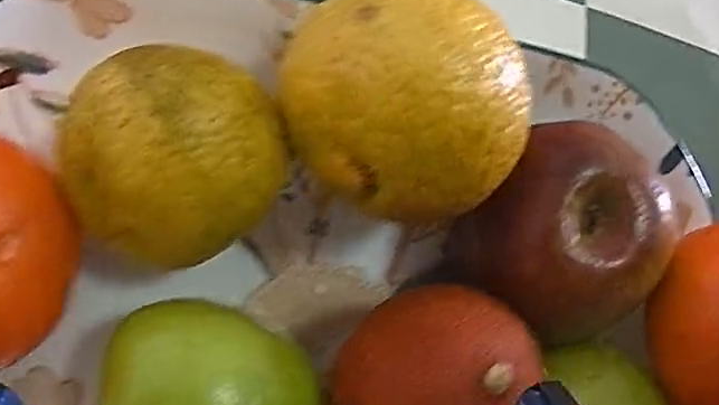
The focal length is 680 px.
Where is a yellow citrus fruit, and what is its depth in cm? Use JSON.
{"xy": [404, 91], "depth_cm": 13.6}
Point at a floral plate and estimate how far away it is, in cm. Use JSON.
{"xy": [0, 71], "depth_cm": 18.3}
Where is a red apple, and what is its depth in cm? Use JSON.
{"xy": [571, 242], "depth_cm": 15.5}
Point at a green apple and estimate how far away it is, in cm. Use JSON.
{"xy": [205, 398], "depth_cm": 14.6}
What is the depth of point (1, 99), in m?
0.19
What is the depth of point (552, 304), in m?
0.16
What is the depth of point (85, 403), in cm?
18.8
